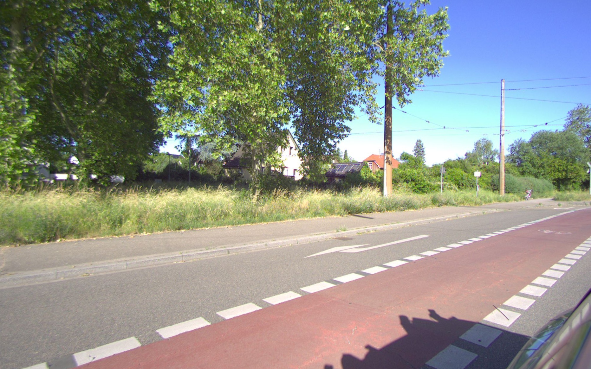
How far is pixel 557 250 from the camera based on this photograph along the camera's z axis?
24.1ft

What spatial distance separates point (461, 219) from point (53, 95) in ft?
72.6

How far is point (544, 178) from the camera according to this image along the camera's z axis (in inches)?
1572

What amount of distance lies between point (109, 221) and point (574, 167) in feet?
202

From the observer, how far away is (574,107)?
61556mm

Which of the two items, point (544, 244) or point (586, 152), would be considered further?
point (586, 152)

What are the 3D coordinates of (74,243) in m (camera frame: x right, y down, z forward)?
(-4.72, 1.20, 6.62)

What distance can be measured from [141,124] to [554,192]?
46562 mm

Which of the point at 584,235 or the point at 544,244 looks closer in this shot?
the point at 544,244

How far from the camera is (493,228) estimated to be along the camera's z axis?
1094 centimetres

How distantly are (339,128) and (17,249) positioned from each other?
43.7ft

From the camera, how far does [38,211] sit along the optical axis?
24.2ft

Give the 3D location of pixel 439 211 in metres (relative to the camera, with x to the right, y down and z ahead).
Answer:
(7.17, 1.28, 15.86)

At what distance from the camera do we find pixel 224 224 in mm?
9403

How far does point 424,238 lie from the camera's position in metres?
8.82

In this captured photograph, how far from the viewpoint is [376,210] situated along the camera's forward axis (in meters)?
14.6

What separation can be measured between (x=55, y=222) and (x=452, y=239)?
9.80 metres

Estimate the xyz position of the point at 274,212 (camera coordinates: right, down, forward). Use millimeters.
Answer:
(-732, 942, 11031)

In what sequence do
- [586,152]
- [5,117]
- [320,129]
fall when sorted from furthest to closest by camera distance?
[586,152]
[320,129]
[5,117]

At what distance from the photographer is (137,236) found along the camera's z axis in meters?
7.47

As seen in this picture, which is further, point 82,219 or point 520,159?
point 520,159

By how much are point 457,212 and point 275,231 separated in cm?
1079

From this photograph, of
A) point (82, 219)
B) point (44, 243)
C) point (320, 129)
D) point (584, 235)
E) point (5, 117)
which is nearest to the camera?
point (44, 243)
